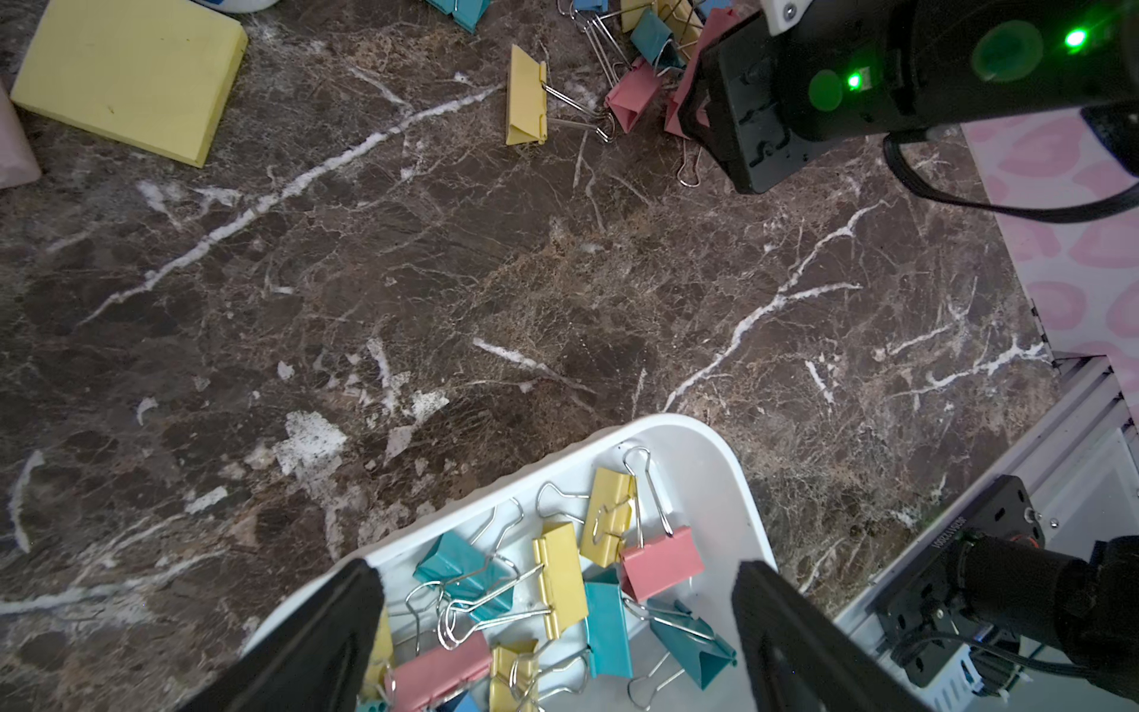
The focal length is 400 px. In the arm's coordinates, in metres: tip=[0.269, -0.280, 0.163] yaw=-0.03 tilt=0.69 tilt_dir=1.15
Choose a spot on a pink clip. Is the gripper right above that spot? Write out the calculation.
Pink clip: at (630, 97)
Spot straight below the gripper: (499, 509)
Gap right in the image ≈ 0.094 m
Gap up in the image ≈ 0.243 m
Image right, in the arm's axes = (cos(yaw), sin(yaw)) = (cos(-0.03), sin(-0.03)) = (1.000, -0.030)
Image up, in the arm's axes = (-sin(yaw), cos(yaw)) = (0.030, 1.000)
Move = gap right * image right + gap up * image up = 0.094 * (1.000, -0.030) + 0.243 * (0.030, 1.000) = (0.101, 0.240) m
New position = tip + move = (0.269, -0.280) + (0.101, 0.240) = (0.370, -0.040) m
Length of the move = sqrt(0.101^2 + 0.240^2) = 0.260 m
Lined up (within 0.02 m)? 0.260 >= 0.02, so no
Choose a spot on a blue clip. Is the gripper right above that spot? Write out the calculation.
Blue clip: at (607, 633)
Spot straight below the gripper: (499, 509)
Gap right in the image ≈ 0.075 m
Gap up in the image ≈ -0.081 m
Image right, in the arm's axes = (cos(yaw), sin(yaw)) = (cos(-0.03), sin(-0.03)) = (1.000, -0.030)
Image up, in the arm's axes = (-sin(yaw), cos(yaw)) = (0.030, 1.000)
Move = gap right * image right + gap up * image up = 0.075 * (1.000, -0.030) + (-0.081) * (0.030, 1.000) = (0.073, -0.083) m
New position = tip + move = (0.269, -0.280) + (0.073, -0.083) = (0.342, -0.363) m
Length of the move = sqrt(0.073^2 + (-0.083)^2) = 0.111 m
Lined up (within 0.02 m)? 0.111 >= 0.02, so no
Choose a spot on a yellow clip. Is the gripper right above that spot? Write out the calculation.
Yellow clip: at (555, 547)
Spot straight below the gripper: (499, 509)
Gap right in the image ≈ 0.041 m
Gap up in the image ≈ -0.030 m
Image right, in the arm's axes = (cos(yaw), sin(yaw)) = (cos(-0.03), sin(-0.03)) = (1.000, -0.030)
Image up, in the arm's axes = (-sin(yaw), cos(yaw)) = (0.030, 1.000)
Move = gap right * image right + gap up * image up = 0.041 * (1.000, -0.030) + (-0.030) * (0.030, 1.000) = (0.040, -0.031) m
New position = tip + move = (0.269, -0.280) + (0.040, -0.031) = (0.309, -0.311) m
Length of the move = sqrt(0.040^2 + (-0.031)^2) = 0.051 m
Lined up (within 0.02 m)? 0.051 >= 0.02, so no
